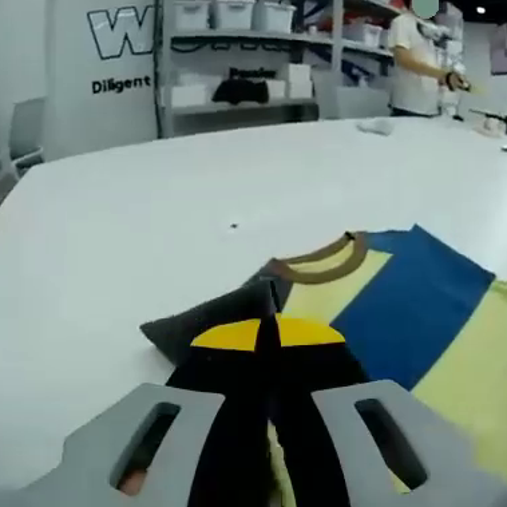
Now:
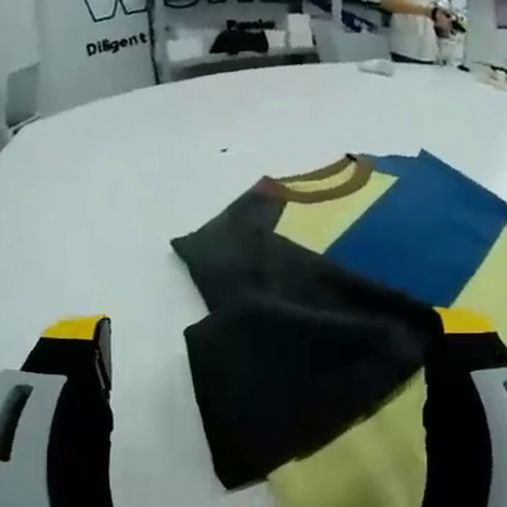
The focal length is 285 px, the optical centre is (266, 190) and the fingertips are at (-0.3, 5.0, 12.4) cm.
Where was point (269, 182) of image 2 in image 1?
[277, 264]
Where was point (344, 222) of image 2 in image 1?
[343, 300]
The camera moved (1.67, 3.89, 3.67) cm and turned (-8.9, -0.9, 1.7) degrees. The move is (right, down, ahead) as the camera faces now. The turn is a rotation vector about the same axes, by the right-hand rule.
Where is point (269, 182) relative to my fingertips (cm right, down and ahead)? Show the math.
In image 1: (277, 264)
Lens distortion: small
Corrected for the turn = (277, 264) rotated by (8.9, 0.9, -1.7) degrees = (283, 218)
Disparity in y = 218 - 182 = 36 px
Pixels from centre = 218 - 190 = 28 px
Depth = (focal length × move down - pixels from centre × move ahead) / disparity = (285 × 3.89 - 28 × 3.67) / 36 = (1108.65 - 102.76) / 36 = 1005.89 / 36 = 27.9 cm
Right of the camera = (x - centre x) × depth / focal length = (269 - 266) × 27.9 / 285 = 0.3 cm
Down from the camera = (y - centre y) × depth / focal length = (182 - 190) × 27.9 / 285 = -0.8 cm
Offset = (right, down, depth) - fingertips = (0.3, -0.8, 27.9) - (-0.3, 5.0, 12.4) = (0.6, -5.8, 15.5) cm
Would the fingertips close on that exact spot? no
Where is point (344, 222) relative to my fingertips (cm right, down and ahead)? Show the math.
In image 1: (343, 300)
Lens distortion: too large to triangulate
Estimated depth ≈ 24.0 cm
Right of the camera ≈ 6.8 cm
Down from the camera ≈ 2.8 cm
Offset = (right, down, depth) - fingertips = (6.8, 2.8, 24.0) - (-0.3, 5.0, 12.4) = (7.1, -2.2, 11.6) cm
Would the fingertips close on that exact spot? no
